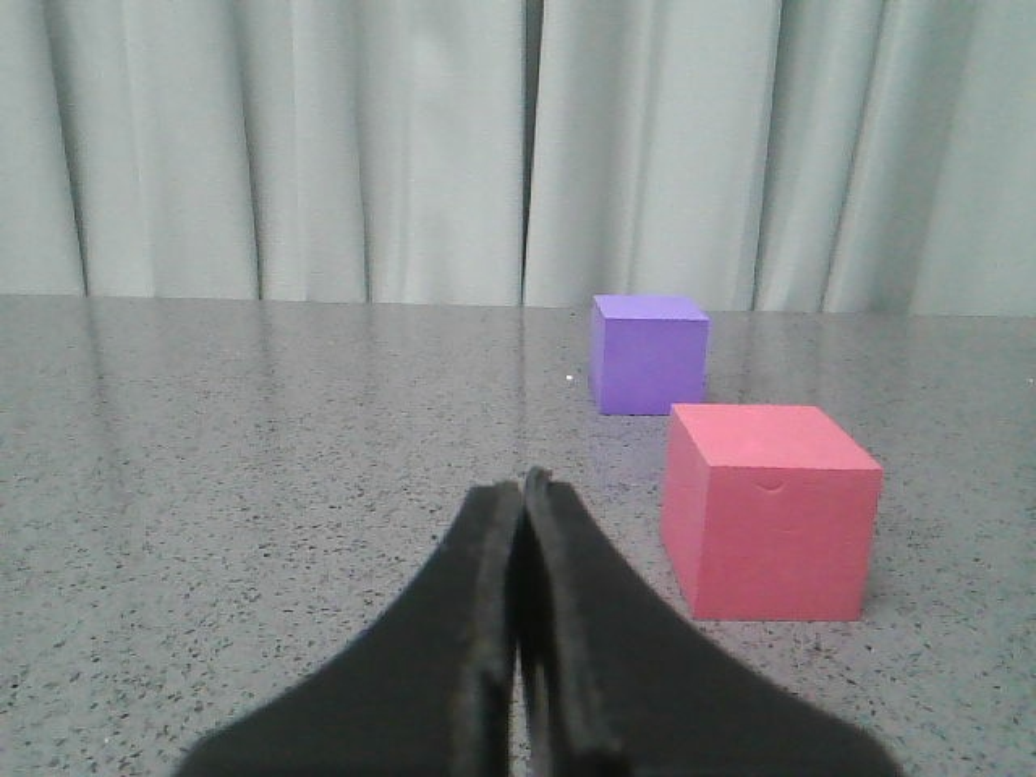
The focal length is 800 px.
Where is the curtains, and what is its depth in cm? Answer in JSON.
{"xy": [292, 146], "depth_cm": 68.3}
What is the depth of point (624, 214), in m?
0.705
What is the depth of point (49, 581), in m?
0.300
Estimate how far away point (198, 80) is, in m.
0.651
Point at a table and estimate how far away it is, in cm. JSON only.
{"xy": [243, 484], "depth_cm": 37.9}
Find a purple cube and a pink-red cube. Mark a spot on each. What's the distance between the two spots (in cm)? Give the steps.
Purple cube: at (648, 353), depth ≈ 46.5 cm
Pink-red cube: at (768, 509), depth ≈ 27.4 cm
Gap in the image plane ≈ 5.5 cm
Depth gap = 46.5 − 27.4 = 19.1 cm
Total distance = √(gap in the image plane² + depth gap²) = √(5.5² + 19.1²) = 19.9 cm
